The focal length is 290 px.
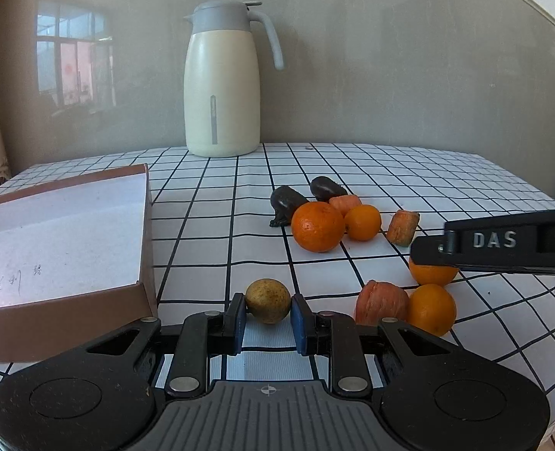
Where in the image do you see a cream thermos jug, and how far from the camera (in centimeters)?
(223, 86), 40.5 centimeters

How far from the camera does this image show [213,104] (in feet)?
1.35

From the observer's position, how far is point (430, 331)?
0.448 feet

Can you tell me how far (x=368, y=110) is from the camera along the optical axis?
56.0 cm

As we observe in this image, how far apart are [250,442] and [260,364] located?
0.331 feet

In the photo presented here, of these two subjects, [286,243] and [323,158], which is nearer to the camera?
[286,243]

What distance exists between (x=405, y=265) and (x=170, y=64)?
538 millimetres

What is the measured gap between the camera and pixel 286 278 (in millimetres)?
203

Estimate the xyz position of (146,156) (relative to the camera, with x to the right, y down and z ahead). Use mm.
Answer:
(-237, -126, 476)

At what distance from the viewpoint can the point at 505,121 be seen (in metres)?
0.58

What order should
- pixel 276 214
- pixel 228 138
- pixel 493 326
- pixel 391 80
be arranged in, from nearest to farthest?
pixel 493 326 → pixel 276 214 → pixel 228 138 → pixel 391 80

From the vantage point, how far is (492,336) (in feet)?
0.47

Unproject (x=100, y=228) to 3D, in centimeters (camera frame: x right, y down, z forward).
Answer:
(-17.6, 0.2, 24.9)

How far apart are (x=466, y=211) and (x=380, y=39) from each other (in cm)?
41.4

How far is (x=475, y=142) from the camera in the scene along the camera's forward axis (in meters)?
0.61

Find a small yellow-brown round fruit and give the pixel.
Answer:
[268, 300]

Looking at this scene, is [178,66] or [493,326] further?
[178,66]

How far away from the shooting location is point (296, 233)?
0.727 feet

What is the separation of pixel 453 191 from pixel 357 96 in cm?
29.5

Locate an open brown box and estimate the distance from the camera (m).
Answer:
(58, 236), 0.231 m
